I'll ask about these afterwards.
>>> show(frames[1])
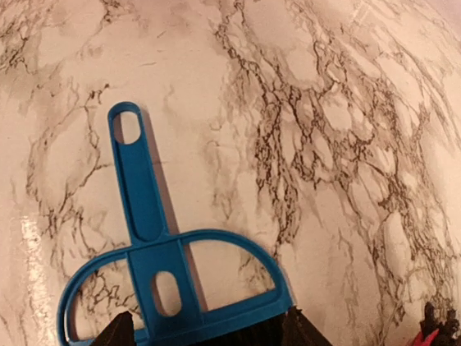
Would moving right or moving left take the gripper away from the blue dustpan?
right
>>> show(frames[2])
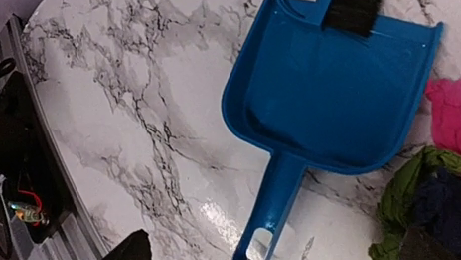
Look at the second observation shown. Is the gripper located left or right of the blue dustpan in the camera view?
left
